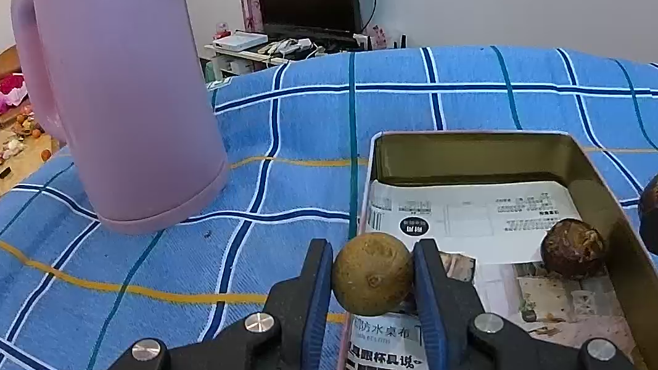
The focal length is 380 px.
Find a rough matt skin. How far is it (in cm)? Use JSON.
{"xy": [371, 272], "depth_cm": 11.0}
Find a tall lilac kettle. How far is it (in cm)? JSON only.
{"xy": [119, 79], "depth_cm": 21.3}
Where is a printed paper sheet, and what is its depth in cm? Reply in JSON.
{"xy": [463, 220], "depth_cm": 25.0}
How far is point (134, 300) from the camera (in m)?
0.192
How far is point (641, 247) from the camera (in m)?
0.152
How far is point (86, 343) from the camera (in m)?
0.160
